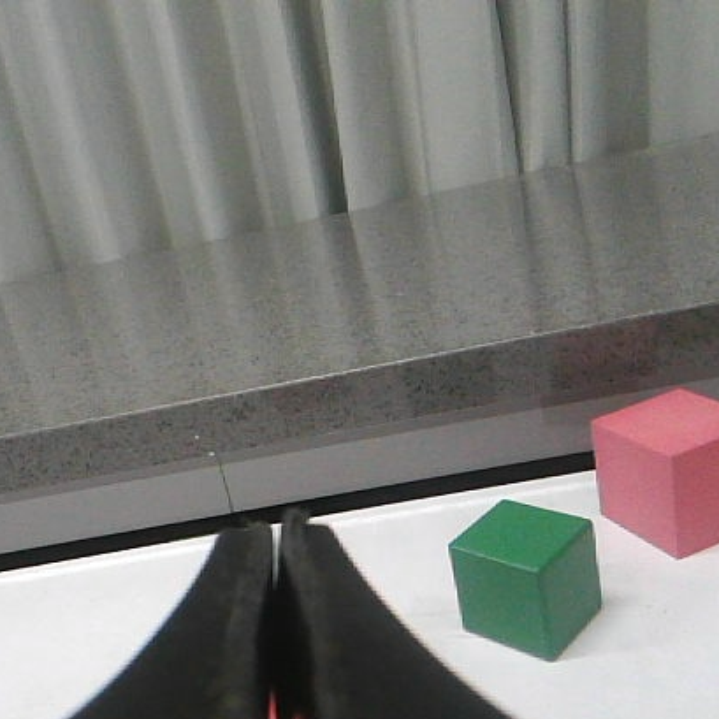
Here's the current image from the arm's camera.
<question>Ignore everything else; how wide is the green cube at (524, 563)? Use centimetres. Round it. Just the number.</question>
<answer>7</answer>
